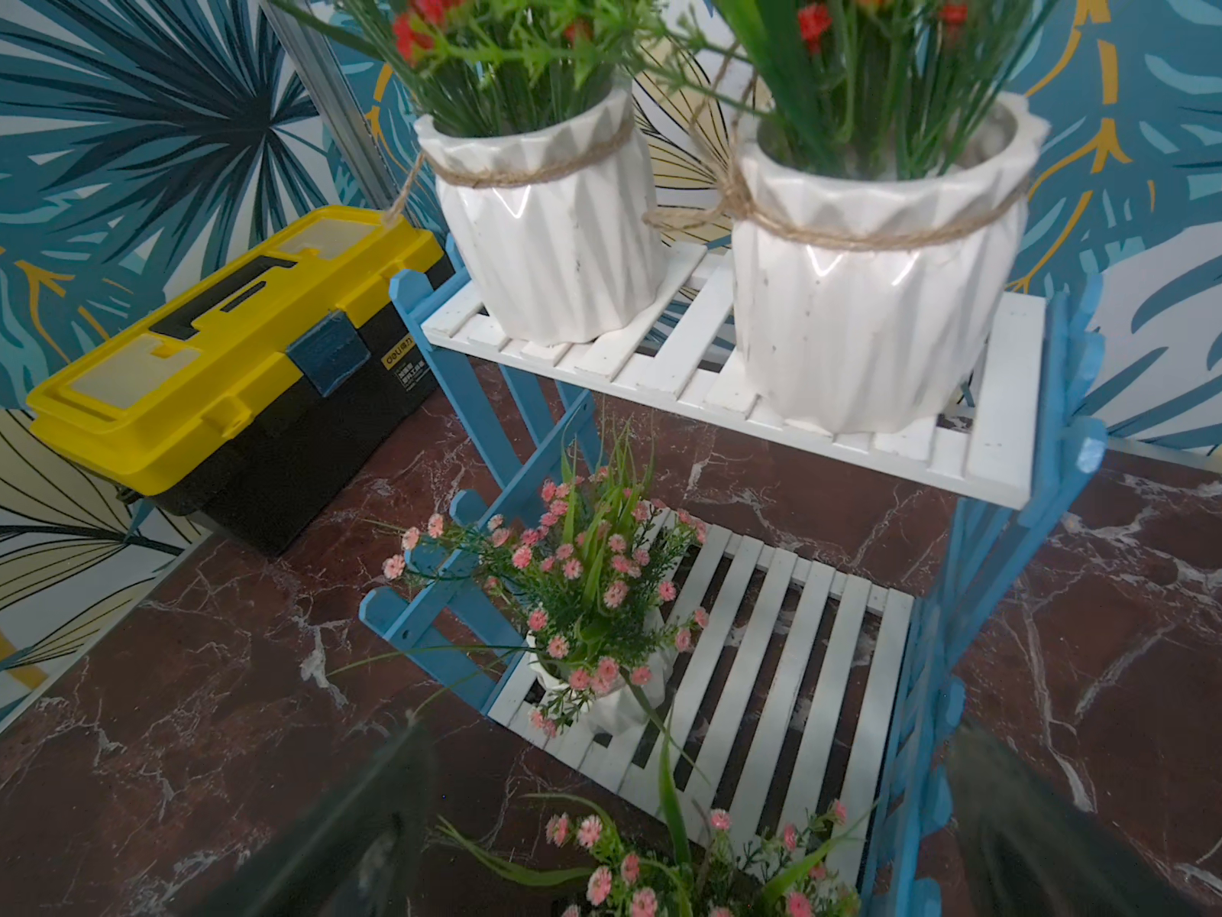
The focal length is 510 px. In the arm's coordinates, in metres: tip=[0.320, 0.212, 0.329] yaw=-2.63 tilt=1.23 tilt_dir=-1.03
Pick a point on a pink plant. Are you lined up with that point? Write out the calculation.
Pink plant: pixel (599, 883)
Going straight down, the gripper lands at: (736, 913)
Offset right in the picture ~ -0.063 m
Offset up in the picture ~ 0.003 m
Picture right, in the arm's axes = (cos(yaw), sin(yaw)) = (cos(-2.63), sin(-2.63)) = (-0.872, -0.490)
Picture up, in the arm's axes = (-sin(yaw), cos(yaw)) = (0.490, -0.872)
Move = offset right * picture right + offset up * picture up = -0.063 * (-0.872, -0.490) + 0.003 * (0.490, -0.872) = (0.056, 0.028) m
Target = tip + move = (0.320, 0.212) + (0.056, 0.028) = (0.376, 0.240) m
Length of the move = sqrt(0.056**2 + 0.028**2) = 0.063 m
Lined up (within 0.02 m)? 0.063 >= 0.02, so no
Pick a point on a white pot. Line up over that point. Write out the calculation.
White pot: pixel (859, 329)
Going straight down, the gripper lands at: (736, 913)
Offset right in the picture ~ 0.051 m
Offset up in the picture ~ 0.101 m
Picture right, in the arm's axes = (cos(yaw), sin(yaw)) = (cos(-2.63), sin(-2.63)) = (-0.872, -0.490)
Picture up, in the arm's axes = (-sin(yaw), cos(yaw)) = (0.490, -0.872)
Move = offset right * picture right + offset up * picture up = 0.051 * (-0.872, -0.490) + 0.101 * (0.490, -0.872) = (0.005, -0.113) m
Target = tip + move = (0.320, 0.212) + (0.005, -0.113) = (0.325, 0.099) m
Length of the move = sqrt(0.005**2 + (-0.113)**2) = 0.113 m
Lined up to begin with (within 0.02 m)? 0.113 >= 0.02, so no
